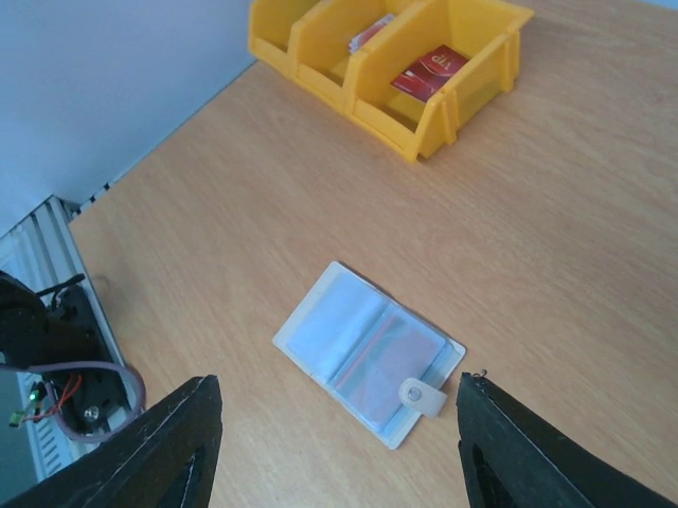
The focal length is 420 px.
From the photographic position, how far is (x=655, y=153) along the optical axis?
1.234 feet

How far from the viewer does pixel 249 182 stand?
1.763 ft

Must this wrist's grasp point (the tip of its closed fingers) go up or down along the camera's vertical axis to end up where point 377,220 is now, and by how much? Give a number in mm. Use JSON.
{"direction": "up", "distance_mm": 66}

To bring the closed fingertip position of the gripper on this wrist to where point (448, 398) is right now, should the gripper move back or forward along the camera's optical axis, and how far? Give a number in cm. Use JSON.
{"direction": "forward", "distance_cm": 24.7}

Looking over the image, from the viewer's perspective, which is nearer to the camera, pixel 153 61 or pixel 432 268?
pixel 432 268

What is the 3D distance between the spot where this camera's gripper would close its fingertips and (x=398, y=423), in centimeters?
27.4

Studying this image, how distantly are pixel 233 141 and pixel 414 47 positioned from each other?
0.889ft

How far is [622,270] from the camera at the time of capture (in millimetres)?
341

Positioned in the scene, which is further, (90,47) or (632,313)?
(90,47)

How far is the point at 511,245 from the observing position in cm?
38.3

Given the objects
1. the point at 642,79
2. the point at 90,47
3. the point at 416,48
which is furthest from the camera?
the point at 90,47

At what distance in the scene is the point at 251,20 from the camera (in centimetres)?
59.2

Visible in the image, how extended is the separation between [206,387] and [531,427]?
2.44 inches

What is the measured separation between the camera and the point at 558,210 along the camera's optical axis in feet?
1.257

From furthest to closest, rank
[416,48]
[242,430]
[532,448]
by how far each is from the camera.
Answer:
1. [416,48]
2. [242,430]
3. [532,448]

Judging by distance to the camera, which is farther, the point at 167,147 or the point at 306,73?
the point at 167,147

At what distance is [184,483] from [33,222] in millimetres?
740

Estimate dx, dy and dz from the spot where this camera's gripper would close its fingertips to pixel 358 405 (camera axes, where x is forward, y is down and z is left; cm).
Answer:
(25.9, 9.8, -1.9)

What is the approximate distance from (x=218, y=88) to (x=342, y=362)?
1.756 feet

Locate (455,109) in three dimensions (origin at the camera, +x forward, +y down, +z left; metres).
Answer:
(0.420, -0.143, -0.120)

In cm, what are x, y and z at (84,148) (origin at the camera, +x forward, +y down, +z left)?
(65.7, -16.3, 40.1)

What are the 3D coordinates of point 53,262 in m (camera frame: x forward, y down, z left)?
(0.594, 0.017, 0.407)

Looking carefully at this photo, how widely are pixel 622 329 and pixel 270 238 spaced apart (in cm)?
34.8

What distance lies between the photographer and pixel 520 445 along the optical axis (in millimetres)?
64

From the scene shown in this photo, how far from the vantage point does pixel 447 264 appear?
39.6 centimetres

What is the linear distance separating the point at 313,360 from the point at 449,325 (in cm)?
12.9

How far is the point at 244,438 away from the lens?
1.261 ft
